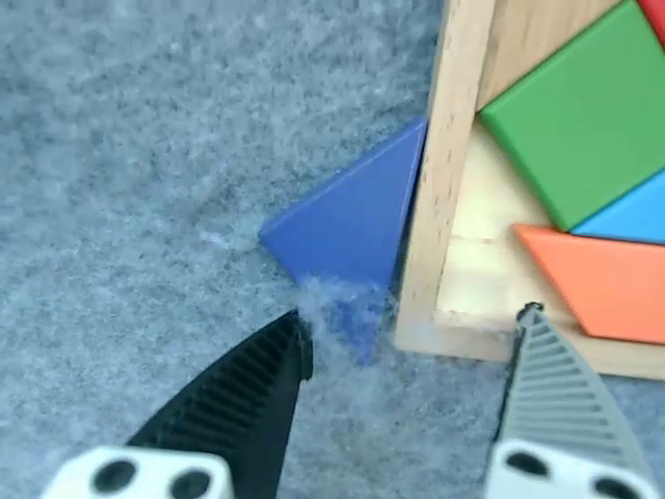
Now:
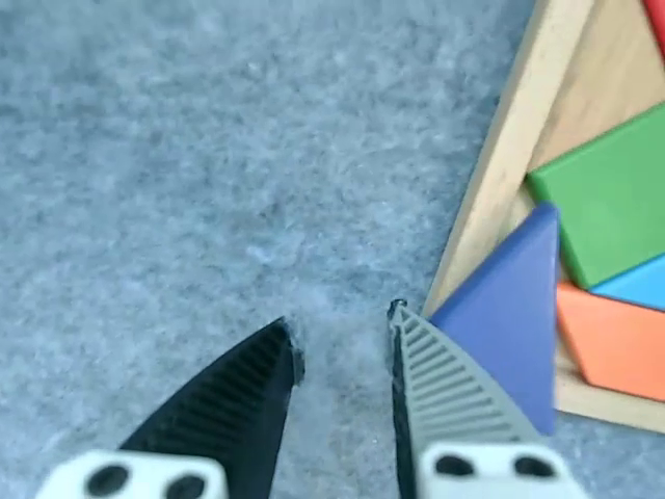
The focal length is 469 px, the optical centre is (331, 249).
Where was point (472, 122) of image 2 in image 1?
[413, 67]
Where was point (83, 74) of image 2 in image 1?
[17, 85]
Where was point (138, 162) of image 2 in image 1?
[84, 165]
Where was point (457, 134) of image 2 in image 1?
[400, 84]
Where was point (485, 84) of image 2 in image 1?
[420, 24]
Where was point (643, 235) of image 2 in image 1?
[622, 160]
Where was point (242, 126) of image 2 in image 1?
[178, 112]
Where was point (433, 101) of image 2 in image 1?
[368, 52]
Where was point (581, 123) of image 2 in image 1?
[527, 45]
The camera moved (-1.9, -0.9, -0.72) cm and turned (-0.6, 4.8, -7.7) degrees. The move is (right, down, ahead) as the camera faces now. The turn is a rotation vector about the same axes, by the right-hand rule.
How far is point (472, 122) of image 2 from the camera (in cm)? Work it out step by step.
In image 1: (413, 67)
Lens distortion: small
Corrected for the turn = (413, 67) rotated by (0.6, -4.8, 7.7) degrees = (397, 74)
Parallax in x = 397 − 472 = -75 px
Pixels from centre = 397 − 331 = 66 px
Depth = (focal length × move right − pixels from centre × move ahead) / parallax = (469 × (-1.9) − 66 × (-0.72)) / (-75) = (-891.1 − (-47.52)) / (-75) = -843.58 / (-75) = 11.2 cm
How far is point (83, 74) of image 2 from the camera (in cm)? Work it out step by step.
In image 1: (17, 85)
Lens distortion: small
Corrected for the turn = (17, 85) rotated by (0.6, -4.8, 7.7) degrees = (-17, 23)
Parallax in x = -17 − 83 = -100 px
Pixels from centre = -17 − 331 = -348 px
Depth = (focal length × move right − pixels from centre × move ahead) / parallax = (469 × (-1.9) − (-348) × (-0.72)) / (-100) = (-891.1 − 250.56) / (-100) = -1141.66 / (-100) = 11.4 cm
